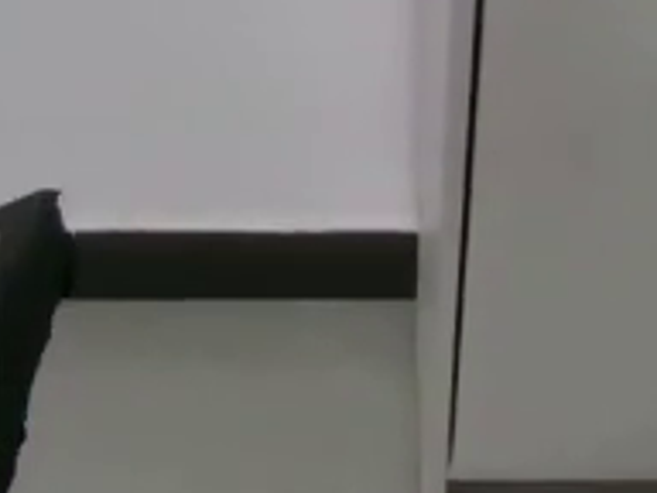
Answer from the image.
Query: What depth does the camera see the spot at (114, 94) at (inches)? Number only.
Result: 27.8
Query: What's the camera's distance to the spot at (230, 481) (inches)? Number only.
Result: 27.9
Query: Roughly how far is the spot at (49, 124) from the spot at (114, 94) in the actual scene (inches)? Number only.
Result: 2.0
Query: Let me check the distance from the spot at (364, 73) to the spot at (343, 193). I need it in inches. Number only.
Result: 3.9
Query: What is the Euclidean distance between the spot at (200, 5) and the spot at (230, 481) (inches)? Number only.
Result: 11.6
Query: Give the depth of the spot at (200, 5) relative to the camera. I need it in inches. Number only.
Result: 26.1
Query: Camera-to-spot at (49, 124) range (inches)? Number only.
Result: 28.4
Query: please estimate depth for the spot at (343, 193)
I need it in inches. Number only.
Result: 29.8
